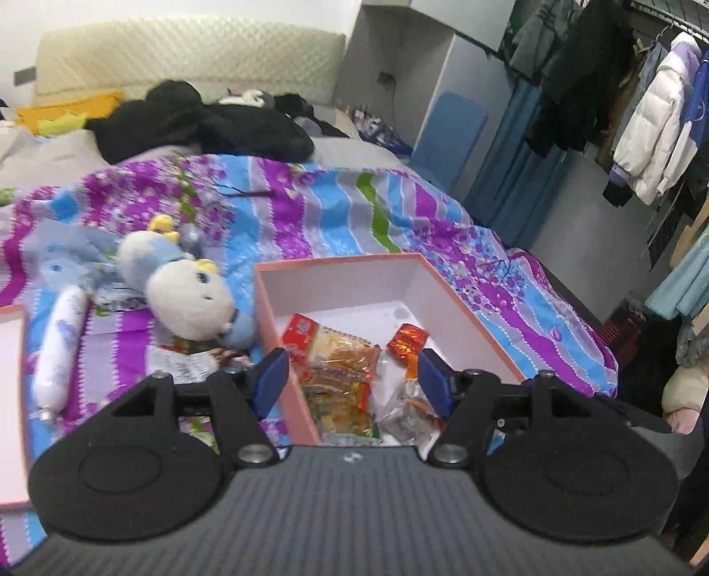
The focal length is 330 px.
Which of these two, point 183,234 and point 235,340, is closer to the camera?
point 235,340

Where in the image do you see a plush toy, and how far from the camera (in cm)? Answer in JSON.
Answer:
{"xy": [186, 293], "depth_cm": 39.2}

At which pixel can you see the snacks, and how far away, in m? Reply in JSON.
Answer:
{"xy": [341, 368], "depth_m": 0.487}

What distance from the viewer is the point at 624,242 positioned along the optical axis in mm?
1599

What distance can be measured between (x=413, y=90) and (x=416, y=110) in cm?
13.8

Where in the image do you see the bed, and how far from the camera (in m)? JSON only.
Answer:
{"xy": [310, 208], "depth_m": 0.737}

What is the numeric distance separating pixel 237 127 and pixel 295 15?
1.250 meters

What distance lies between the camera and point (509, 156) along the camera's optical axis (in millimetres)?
2120

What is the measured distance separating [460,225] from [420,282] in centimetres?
36.6

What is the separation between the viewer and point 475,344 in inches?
19.38

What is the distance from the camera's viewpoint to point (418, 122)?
183.3 cm

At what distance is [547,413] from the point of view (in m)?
0.068

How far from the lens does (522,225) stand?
7.077ft

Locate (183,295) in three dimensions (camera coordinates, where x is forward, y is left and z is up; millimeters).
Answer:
(389, 220, -23)

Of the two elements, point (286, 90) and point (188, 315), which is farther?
point (286, 90)

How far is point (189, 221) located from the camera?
0.590 m

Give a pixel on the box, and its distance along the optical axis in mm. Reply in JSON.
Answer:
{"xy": [337, 266], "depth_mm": 539}

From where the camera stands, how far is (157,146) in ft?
2.259

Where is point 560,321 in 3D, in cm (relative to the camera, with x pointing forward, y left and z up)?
(72.2, -52.9, -11.1)

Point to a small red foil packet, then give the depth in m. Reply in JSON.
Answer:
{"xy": [406, 339], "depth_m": 0.559}

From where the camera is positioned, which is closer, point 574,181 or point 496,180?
point 574,181

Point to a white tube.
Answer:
(62, 341)

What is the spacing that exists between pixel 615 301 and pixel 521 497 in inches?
94.45
